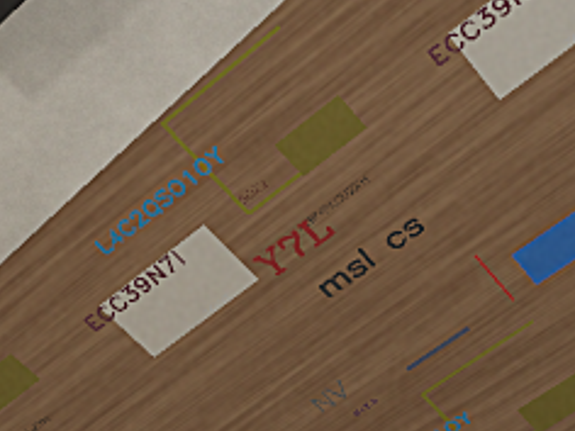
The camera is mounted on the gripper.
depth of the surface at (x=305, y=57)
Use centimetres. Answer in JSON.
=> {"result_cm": 43.4}
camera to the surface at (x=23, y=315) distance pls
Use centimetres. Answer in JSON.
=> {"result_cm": 46.8}
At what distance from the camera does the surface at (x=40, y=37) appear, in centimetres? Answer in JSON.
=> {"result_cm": 41.1}
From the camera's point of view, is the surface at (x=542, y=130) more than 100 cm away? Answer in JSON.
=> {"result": false}
